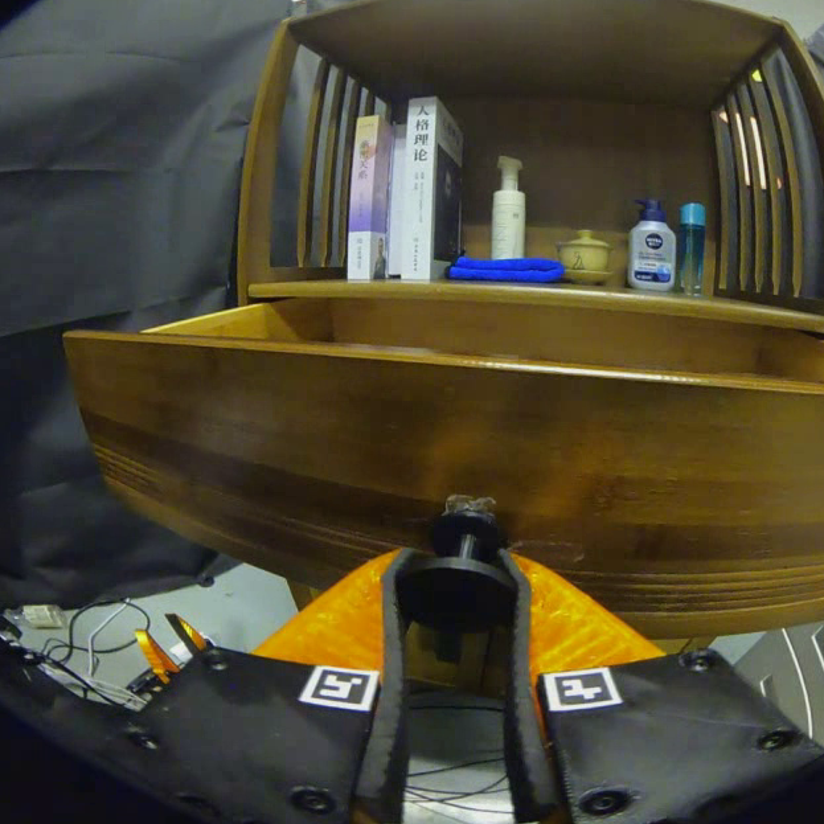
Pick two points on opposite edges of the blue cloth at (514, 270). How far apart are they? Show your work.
Actual span: about 13.8 cm
Edges: (449, 269), (565, 271)
Apparent span = sqrt((565 - 449)^2 + (271 - 269)^2) = 116 px
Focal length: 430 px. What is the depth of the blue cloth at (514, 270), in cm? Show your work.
Depth = focal length * actual span / apparent span = 430 * 13.8 / 116 = 51.2 cm
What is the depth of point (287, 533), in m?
0.179
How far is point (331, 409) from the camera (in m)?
0.152
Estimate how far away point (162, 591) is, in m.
0.850
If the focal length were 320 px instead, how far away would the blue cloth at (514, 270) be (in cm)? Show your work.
Depth = focal length * actual span / apparent span = 320 * 13.8 / 116 = 38.1 cm
